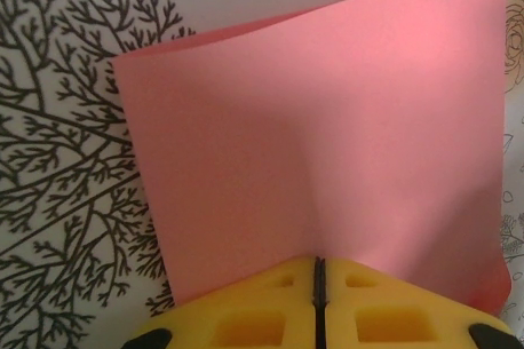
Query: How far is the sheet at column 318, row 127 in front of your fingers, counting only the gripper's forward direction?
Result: 0.5 centimeters
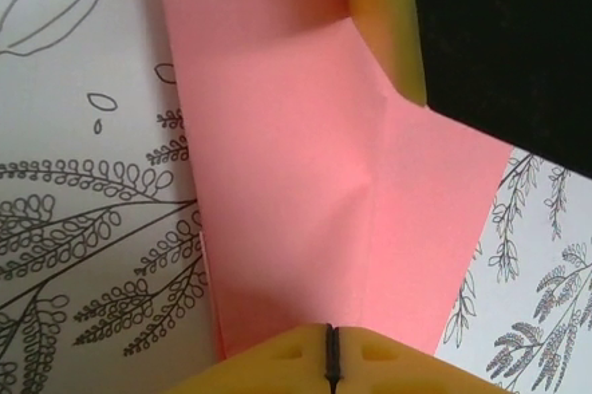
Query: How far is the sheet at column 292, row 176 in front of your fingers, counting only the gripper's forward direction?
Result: 1.6 centimeters
